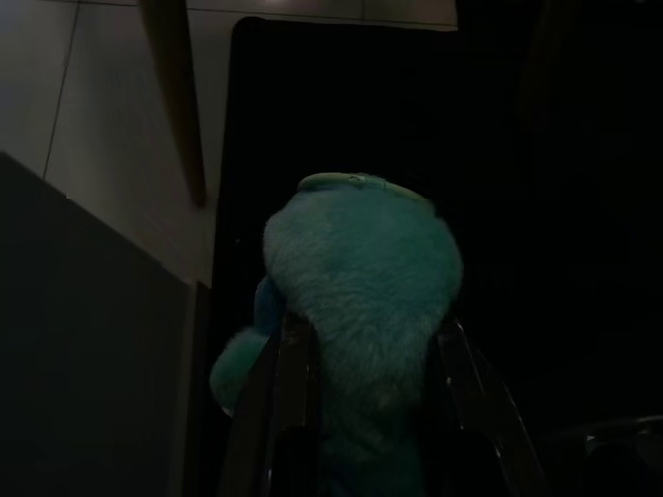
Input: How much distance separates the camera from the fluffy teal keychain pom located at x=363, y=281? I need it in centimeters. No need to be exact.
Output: 9 centimeters
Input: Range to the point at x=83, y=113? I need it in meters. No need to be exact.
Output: 0.82 meters
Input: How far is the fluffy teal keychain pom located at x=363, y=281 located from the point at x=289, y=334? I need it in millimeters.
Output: 19 millimeters
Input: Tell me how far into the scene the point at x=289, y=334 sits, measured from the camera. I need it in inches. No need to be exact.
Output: 3 inches
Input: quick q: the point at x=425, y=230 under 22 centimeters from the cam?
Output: Yes
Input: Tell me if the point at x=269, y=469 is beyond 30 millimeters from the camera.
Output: Yes
